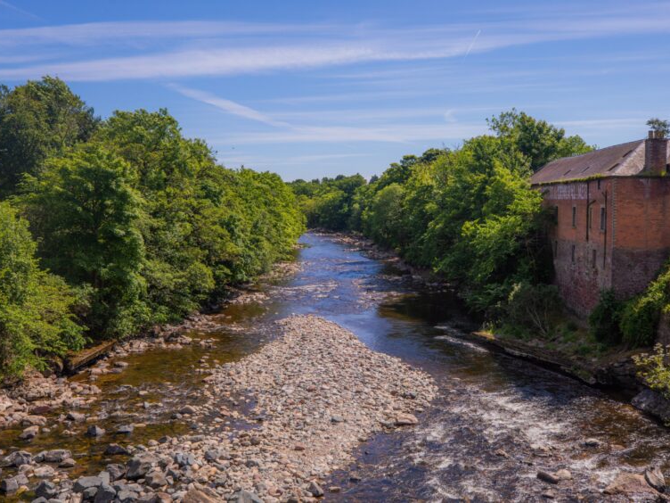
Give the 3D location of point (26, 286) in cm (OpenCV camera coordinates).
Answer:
(-1295, 148, 2297)

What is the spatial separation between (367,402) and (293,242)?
54486 mm

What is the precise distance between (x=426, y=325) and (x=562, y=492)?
882 inches

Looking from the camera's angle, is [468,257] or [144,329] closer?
[144,329]

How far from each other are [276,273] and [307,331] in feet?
94.6

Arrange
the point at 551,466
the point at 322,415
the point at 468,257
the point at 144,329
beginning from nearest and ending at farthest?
the point at 551,466
the point at 322,415
the point at 144,329
the point at 468,257

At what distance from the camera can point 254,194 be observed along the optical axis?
63.5 m

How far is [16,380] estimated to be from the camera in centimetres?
2403

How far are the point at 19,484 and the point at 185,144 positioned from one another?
3110cm

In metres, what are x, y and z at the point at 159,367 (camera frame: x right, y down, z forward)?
(-9.17, 6.06, 28.33)

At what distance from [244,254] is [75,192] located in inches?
701

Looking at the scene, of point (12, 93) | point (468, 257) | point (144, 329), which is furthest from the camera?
point (12, 93)

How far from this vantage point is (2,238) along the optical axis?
22.7 m

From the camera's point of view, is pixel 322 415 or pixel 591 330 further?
pixel 591 330

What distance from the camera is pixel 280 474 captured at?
1684 cm

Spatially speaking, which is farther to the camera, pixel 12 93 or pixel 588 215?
pixel 12 93

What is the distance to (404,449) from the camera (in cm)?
1912

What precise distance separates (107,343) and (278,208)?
135 feet

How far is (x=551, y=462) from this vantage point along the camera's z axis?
58.7ft

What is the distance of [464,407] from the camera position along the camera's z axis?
22971mm

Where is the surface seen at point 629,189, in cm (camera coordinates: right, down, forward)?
(1589, -334, 2856)

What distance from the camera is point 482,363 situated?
1155 inches

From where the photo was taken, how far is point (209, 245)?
41.0 metres
